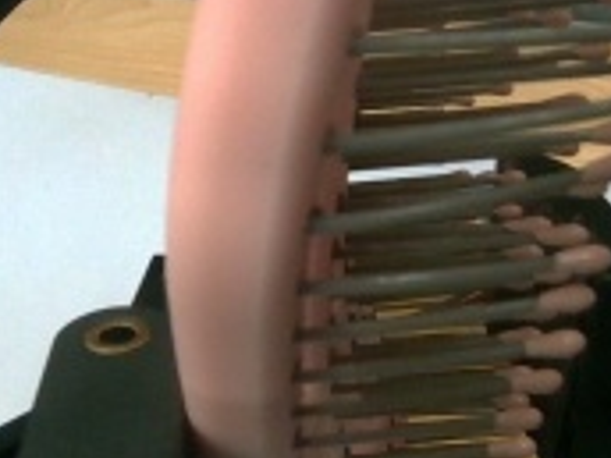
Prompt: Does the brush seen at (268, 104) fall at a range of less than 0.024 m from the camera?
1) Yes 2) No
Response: 2) No

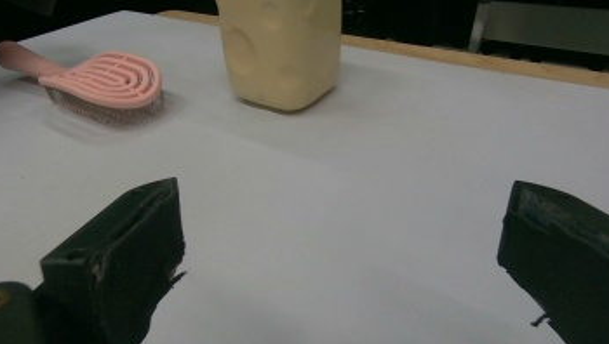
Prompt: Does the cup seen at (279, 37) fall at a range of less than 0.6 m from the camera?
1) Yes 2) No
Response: 1) Yes

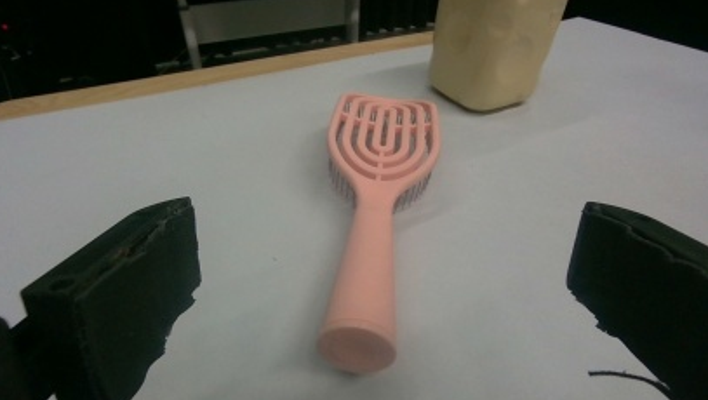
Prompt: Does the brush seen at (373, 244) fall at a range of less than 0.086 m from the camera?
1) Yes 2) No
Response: 2) No

